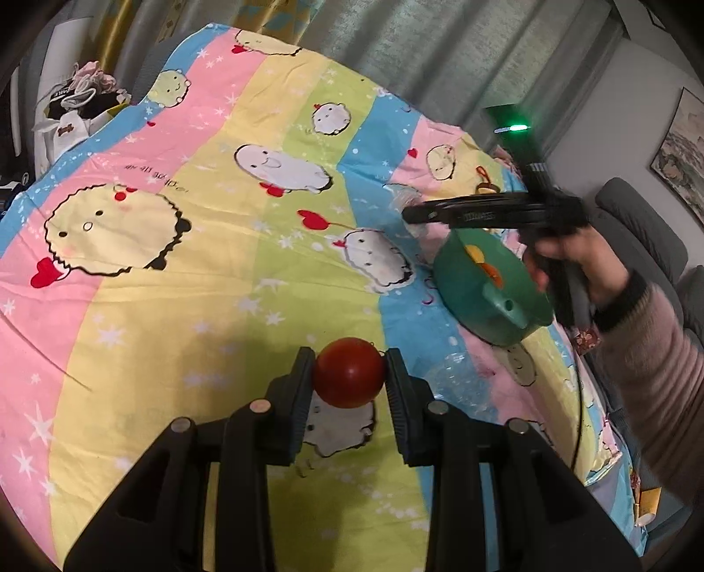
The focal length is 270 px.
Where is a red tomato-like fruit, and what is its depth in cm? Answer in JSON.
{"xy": [350, 370], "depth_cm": 10.2}
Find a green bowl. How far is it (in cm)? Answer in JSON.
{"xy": [504, 314], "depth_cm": 25.2}
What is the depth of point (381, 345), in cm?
23.3
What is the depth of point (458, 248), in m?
0.30
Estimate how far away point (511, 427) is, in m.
0.06
